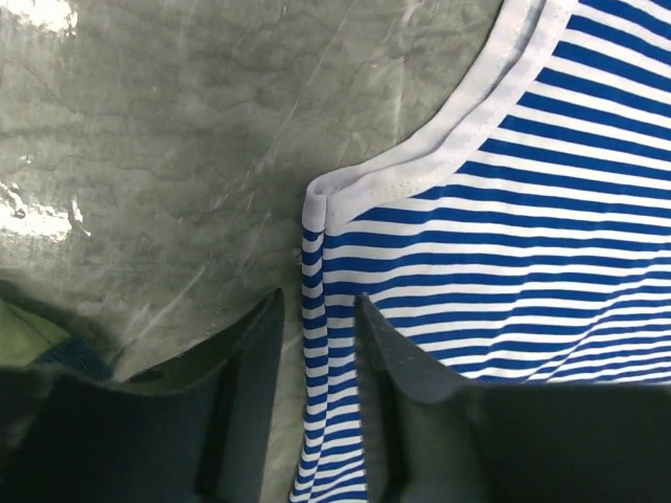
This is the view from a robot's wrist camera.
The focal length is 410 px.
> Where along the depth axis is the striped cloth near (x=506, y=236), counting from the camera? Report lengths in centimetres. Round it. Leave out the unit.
18
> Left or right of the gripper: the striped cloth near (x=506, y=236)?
right
